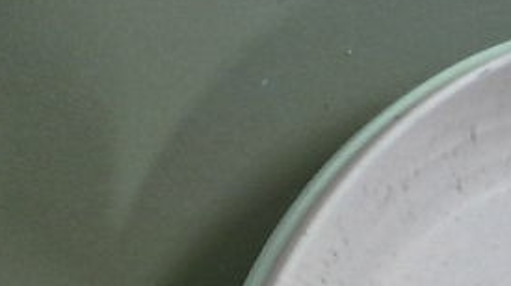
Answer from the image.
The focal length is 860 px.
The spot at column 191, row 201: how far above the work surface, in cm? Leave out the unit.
0.0
